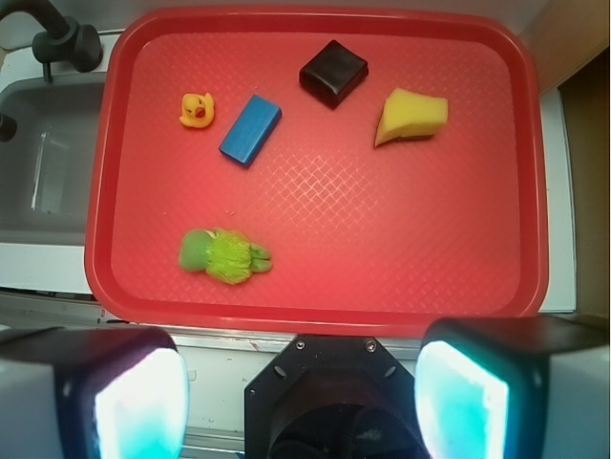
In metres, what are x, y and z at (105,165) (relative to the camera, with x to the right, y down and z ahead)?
(-0.192, -0.071, 0.318)

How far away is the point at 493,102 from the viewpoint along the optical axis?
1.089 feet

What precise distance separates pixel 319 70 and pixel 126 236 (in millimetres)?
262

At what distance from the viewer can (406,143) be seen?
0.328 metres

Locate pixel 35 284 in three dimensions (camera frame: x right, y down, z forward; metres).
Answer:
(-0.287, 0.057, 0.335)

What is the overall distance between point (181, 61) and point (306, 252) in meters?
0.252

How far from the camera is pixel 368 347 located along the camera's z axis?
0.970ft

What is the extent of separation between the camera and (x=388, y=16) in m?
0.323

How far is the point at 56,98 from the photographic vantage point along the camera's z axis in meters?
0.360

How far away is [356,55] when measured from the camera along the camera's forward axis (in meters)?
0.319

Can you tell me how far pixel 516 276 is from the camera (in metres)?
0.315

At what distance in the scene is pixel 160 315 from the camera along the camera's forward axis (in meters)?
0.303

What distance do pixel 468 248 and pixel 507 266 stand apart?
0.047 m

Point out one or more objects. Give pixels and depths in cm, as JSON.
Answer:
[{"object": "red tray", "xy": [381, 239], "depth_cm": 32.0}, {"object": "yellow sponge wedge", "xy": [413, 115], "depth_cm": 30.4}, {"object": "green animal", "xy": [225, 255], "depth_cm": 29.9}, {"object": "blue block", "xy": [251, 131], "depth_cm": 32.1}, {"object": "yellow duck", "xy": [197, 109], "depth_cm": 32.5}, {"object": "black block", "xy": [333, 73], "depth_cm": 31.6}]

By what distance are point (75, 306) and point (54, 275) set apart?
4.4 centimetres
